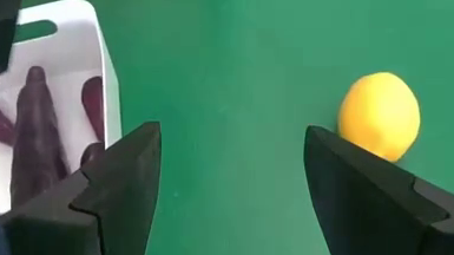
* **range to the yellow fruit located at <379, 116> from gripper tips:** 6.8 inches
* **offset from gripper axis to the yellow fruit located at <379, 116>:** right: 4.1 inches, down: 2.3 inches
